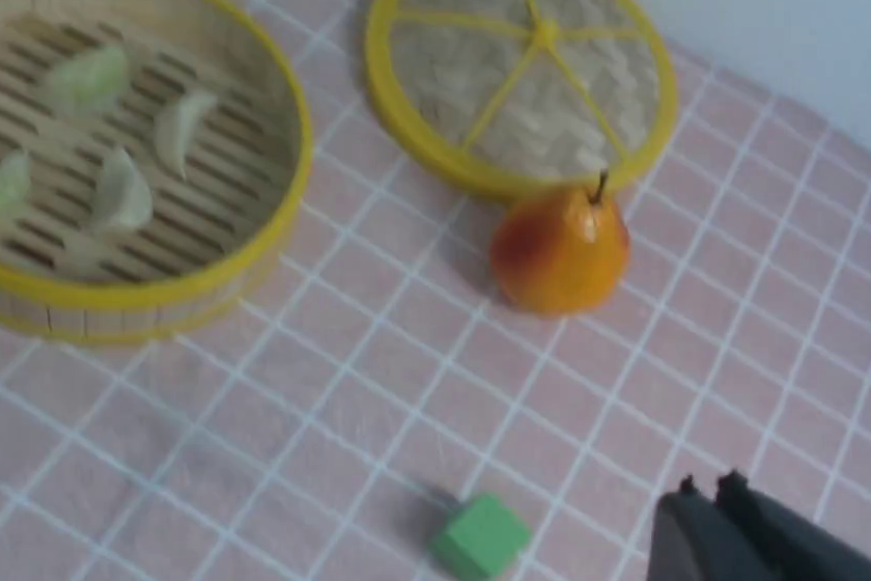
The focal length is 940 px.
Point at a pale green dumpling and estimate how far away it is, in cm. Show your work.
Location: (82, 87)
Edges: (41, 99), (130, 69)
Size in pixels = √((130 - 41)² + (99 - 69)²) = 94 px
Physical size ≈ 5.3 cm
Depth = focal length · physical size / size in pixels = 940 · 5.3 / 94 = 53.0 cm
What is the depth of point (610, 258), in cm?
52.1
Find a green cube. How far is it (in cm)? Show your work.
Location: (478, 544)
Edges: (450, 573), (511, 511)
Size in pixels = √((511 - 450)² + (573 - 511)²) = 87 px
Physical size ≈ 4.6 cm
Depth = focal length · physical size / size in pixels = 940 · 4.6 / 87 = 49.7 cm
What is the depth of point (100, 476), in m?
0.475
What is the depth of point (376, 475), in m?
0.508
